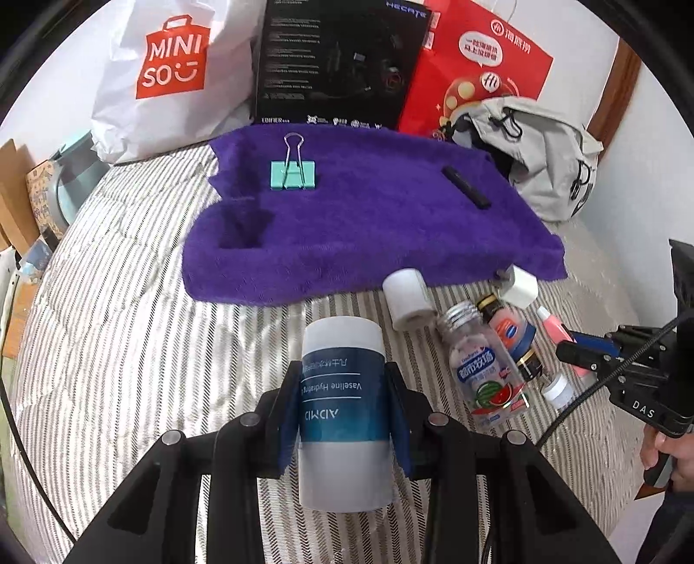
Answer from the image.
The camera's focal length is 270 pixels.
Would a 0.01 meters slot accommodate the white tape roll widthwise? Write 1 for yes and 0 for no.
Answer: 0
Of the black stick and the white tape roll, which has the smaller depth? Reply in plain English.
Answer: The white tape roll sits closer.
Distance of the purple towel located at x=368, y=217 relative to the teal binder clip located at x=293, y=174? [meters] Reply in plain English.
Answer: That's roughly 0.082 meters.
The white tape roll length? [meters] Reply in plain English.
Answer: I'd put the white tape roll at 0.039 meters.
